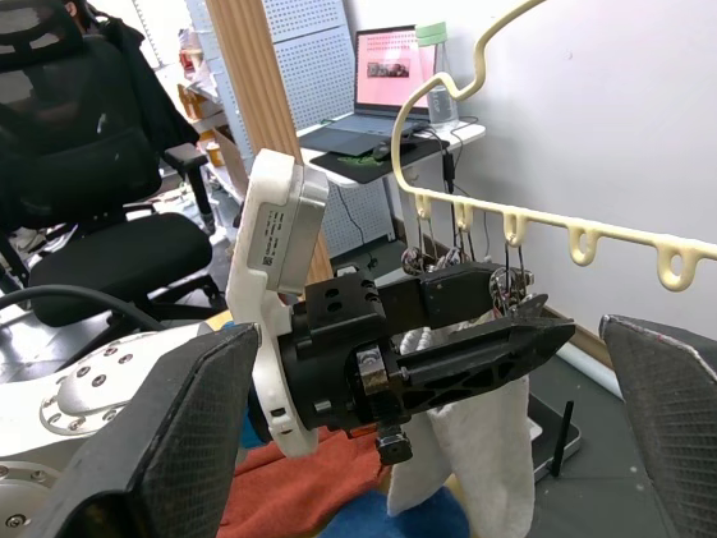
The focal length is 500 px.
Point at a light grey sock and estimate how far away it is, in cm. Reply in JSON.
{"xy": [473, 458], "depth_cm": 31.9}
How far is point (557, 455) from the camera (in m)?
0.969
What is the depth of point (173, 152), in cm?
151.8
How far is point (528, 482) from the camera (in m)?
0.341
